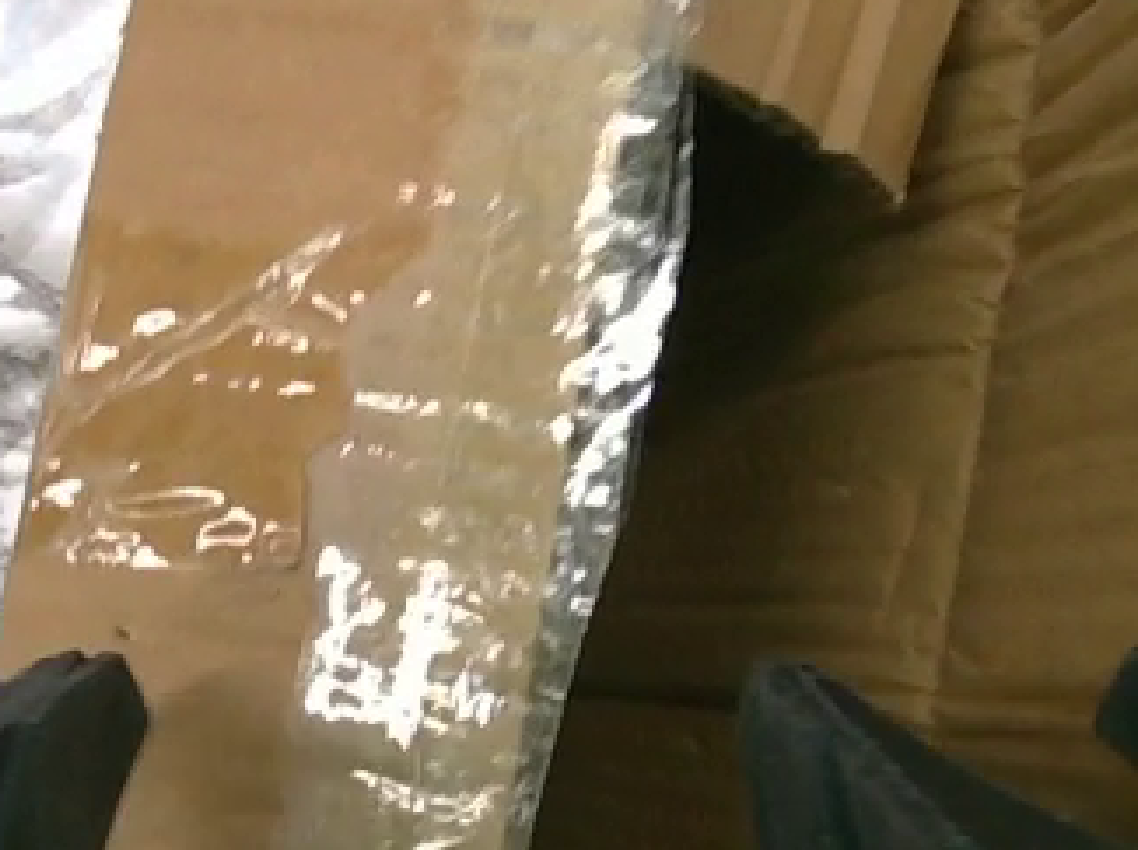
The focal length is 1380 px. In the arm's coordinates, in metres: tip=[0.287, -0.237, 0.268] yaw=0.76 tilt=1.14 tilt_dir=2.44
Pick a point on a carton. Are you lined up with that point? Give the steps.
Carton: at (989, 414)
Where the gripper would land if lowered straight down: (436, 694)
Gap right in the image: about 0.071 m
Gap up in the image: about 0.050 m
Image right, in the arm's axes = (cos(yaw), sin(yaw)) = (cos(0.76), sin(0.76)) = (0.725, 0.689)
Image up, in the arm's axes = (-sin(yaw), cos(yaw)) = (-0.689, 0.725)
Move = gap right * image right + gap up * image up = 0.071 * (0.725, 0.689) + 0.050 * (-0.689, 0.725) = (0.017, 0.085) m
New position = tip + move = (0.287, -0.237) + (0.017, 0.085) = (0.304, -0.152) m
Length of the move = sqrt(0.017^2 + 0.085^2) = 0.087 m
Lined up (within 0.02 m)? 0.087 >= 0.02, so no
